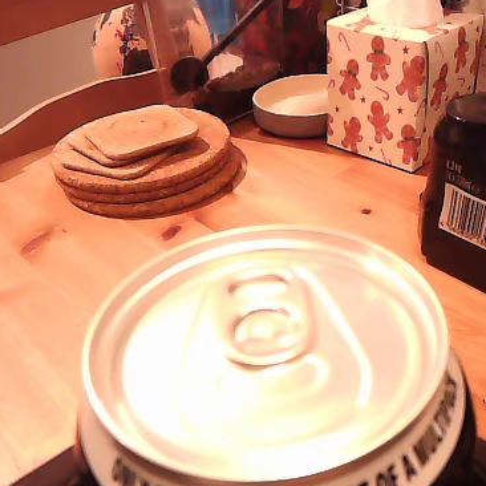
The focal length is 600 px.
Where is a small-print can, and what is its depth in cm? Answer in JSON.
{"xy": [278, 430], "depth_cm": 7.3}
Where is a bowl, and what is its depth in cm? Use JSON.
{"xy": [288, 106], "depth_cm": 69.9}
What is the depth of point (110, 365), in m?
0.09
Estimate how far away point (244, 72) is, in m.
0.72
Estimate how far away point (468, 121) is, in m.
0.40
